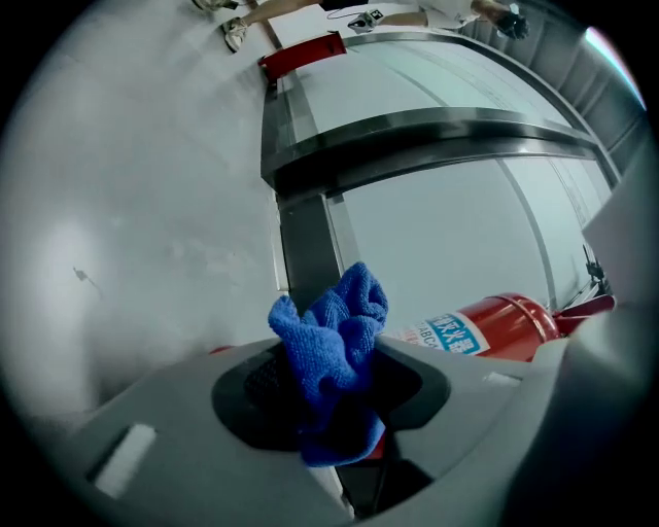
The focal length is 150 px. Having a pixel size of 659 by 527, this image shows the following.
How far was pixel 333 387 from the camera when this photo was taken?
0.245ft

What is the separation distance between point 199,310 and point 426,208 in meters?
0.567

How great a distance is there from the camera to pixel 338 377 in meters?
0.073

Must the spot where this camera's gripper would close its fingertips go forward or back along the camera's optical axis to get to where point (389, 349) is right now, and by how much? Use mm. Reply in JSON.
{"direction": "back", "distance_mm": 33}

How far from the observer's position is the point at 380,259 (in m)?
0.408

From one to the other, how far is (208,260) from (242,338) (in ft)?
0.489

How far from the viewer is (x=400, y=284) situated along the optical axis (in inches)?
15.13

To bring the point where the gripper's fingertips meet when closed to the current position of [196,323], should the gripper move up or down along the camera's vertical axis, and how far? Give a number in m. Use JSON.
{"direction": "down", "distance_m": 0.034}

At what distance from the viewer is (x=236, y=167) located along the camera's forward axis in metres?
0.335

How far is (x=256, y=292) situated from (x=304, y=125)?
739 millimetres

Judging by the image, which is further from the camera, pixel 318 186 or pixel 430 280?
pixel 318 186

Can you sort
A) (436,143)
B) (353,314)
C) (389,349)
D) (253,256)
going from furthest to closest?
(436,143) > (253,256) > (353,314) > (389,349)

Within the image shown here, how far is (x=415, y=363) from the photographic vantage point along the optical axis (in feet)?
0.202

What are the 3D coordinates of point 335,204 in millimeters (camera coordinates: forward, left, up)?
(469, -20, 183)

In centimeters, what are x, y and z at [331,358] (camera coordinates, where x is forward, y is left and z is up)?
(7.5, -0.1, -5.1)

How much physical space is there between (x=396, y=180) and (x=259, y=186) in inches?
16.73

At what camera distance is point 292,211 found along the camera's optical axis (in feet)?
1.583

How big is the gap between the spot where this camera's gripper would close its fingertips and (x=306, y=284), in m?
0.330

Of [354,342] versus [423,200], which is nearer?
[354,342]

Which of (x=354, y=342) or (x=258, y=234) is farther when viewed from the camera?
(x=258, y=234)

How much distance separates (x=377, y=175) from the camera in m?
0.435

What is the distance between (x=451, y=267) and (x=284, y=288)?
463mm

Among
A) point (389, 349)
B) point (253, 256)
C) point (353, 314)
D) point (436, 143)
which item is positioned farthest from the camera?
point (436, 143)

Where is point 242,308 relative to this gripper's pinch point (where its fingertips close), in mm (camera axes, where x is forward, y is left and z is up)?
(158, 172, -34)

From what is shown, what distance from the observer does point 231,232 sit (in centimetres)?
28.7

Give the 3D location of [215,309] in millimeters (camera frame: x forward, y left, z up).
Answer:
(212, 181, -75)

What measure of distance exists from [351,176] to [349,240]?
21.0cm
